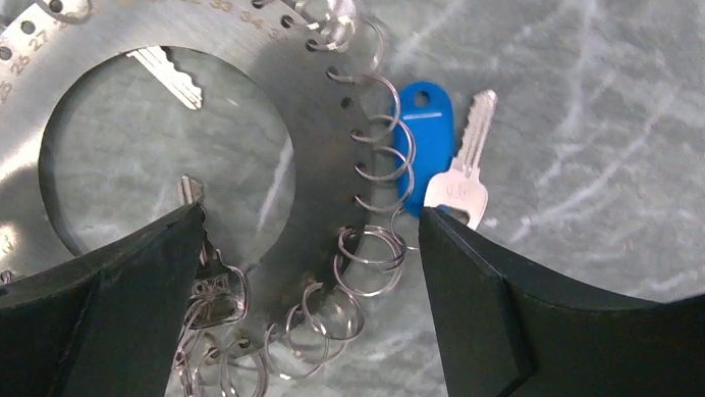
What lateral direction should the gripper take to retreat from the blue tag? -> left
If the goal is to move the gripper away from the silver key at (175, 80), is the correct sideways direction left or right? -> right
